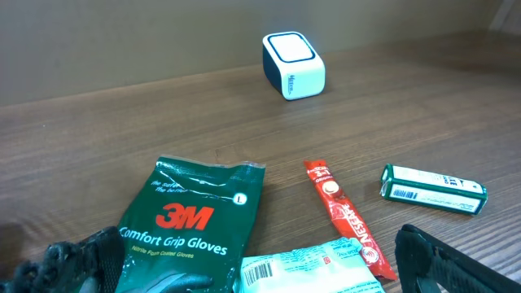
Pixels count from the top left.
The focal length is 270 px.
- The small white box near (291, 61): how wide, in centimetres?
- 11.2 centimetres.
- Quick one: depth of the green packet near (189, 218), in centimetres?
- 26.2 centimetres.
